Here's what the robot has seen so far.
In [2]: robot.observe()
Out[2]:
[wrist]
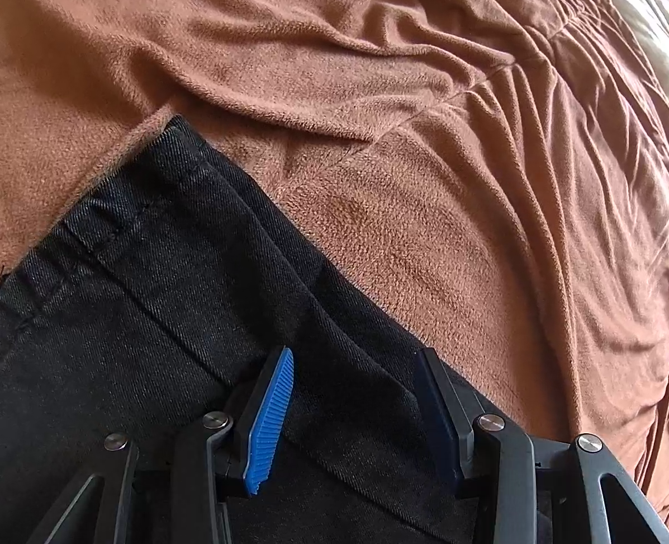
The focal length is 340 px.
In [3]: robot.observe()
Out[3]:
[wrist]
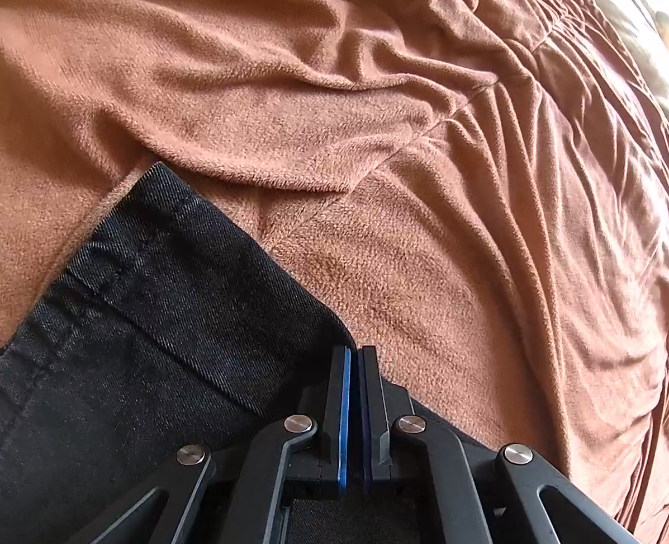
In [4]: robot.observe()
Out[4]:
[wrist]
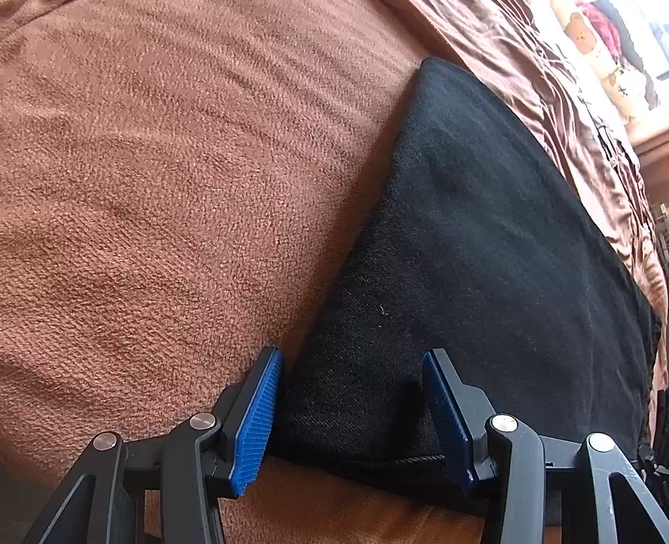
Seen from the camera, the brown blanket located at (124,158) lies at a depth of four inches.
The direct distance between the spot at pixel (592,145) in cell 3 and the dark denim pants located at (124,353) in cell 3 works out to fifteen inches.
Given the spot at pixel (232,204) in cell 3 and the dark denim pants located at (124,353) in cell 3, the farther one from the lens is the spot at pixel (232,204) in cell 3.
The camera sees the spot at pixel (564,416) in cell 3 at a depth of six inches.
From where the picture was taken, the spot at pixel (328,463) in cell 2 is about four inches away.
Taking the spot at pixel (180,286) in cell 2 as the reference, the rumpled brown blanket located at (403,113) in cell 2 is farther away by two inches.
